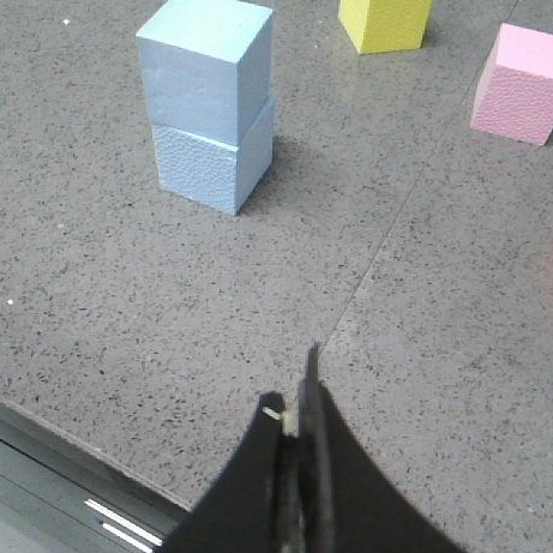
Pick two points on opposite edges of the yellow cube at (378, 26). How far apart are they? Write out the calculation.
Real span ≈ 7.2 cm
Edges: (344, 26), (425, 26)
Span in the image = 425 - 344 = 81 px
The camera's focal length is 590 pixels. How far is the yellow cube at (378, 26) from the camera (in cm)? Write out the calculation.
Distance = focal length × real span / span in the image = 590 × 7.2 / 81 = 52.4 cm
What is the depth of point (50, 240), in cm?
38.3
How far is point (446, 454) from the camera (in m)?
0.316
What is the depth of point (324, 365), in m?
0.342
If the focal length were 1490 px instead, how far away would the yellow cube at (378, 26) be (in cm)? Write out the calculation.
Distance = focal length × real span / span in the image = 1490 × 7.2 / 81 = 132.4 cm
